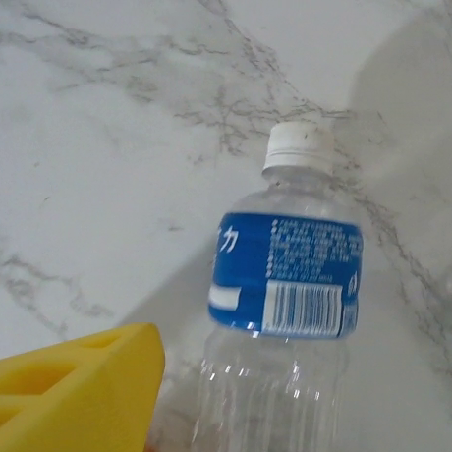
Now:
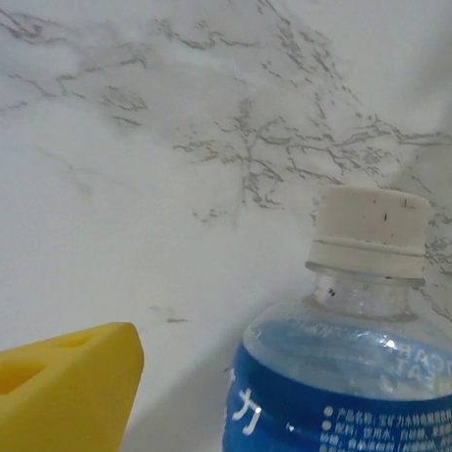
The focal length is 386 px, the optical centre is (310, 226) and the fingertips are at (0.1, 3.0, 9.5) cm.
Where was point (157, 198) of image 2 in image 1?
[163, 148]
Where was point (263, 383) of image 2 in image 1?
[239, 218]
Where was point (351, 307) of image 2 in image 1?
[289, 188]
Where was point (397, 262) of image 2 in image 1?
[313, 161]
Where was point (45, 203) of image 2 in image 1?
[88, 149]
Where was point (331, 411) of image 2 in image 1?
[276, 221]
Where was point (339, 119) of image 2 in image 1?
[283, 100]
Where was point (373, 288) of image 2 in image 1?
[301, 180]
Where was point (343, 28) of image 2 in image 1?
[284, 44]
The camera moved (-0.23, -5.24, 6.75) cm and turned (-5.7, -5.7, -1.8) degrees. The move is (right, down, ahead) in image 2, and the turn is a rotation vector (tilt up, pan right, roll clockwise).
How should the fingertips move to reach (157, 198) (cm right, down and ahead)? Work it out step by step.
Same point in image 1: (163, 148)
Lens distortion: small
Corrected for the turn = (163, 148) rotated by (5.7, 5.7, 1.8) degrees = (205, 106)
Shift in y = 106 − 198 = -92 px
Pixels from centre = 106 − 226 = -120 px
Depth = (focal length × move down − pixels from centre × move ahead) ÷ shift = (386 × (-5.24) − (-120) × 6.75) ÷ (-92) = (-2022.64 − (-810)) ÷ (-92) = -1212.64 ÷ (-92) = 13.2 cm
Right of the camera = (x − centre x) × depth ÷ focal length = (157 − 310) × 13.2 ÷ 386 = -5.2 cm
Down from the camera = (y − centre y) × depth ÷ focal length = (198 − 226) × 13.2 ÷ 386 = -1.0 cm
From the fingertips = (right, down, depth) − fingertips = (-5.2, -1.0, 13.2) − (0.1, 3.0, 9.5) = (-5.3, -4.0, 3.7) cm
Is that point where the fingertips would close? no
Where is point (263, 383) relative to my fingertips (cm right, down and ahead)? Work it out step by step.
Same point in image 1: (239, 218)
Lens distortion: small
Corrected for the turn = (239, 218) rotated by (5.7, 5.7, 1.8) degrees = (279, 178)
Shift in y = 178 − 383 = -205 px
Pixels from centre = 178 − 226 = -48 px
Depth = (focal length × move down − pixels from centre × move ahead) ÷ shift = (386 × (-5.24) − (-48) × 6.75) ÷ (-205) = (-2022.64 − (-324)) ÷ (-205) = -1698.64 ÷ (-205) = 8.3 cm
Right of the camera = (x − centre x) × depth ÷ focal length = (263 − 310) × 8.3 ÷ 386 = -1.0 cm
Down from the camera = (y − centre y) × depth ÷ focal length = (383 − 226) × 8.3 ÷ 386 = 3.4 cm
From the fingertips = (right, down, depth) − fingertips = (-1.0, 3.4, 8.3) − (0.1, 3.0, 9.5) = (-1.1, 0.4, -1.2) cm
Is that point where the fingertips would close? yes
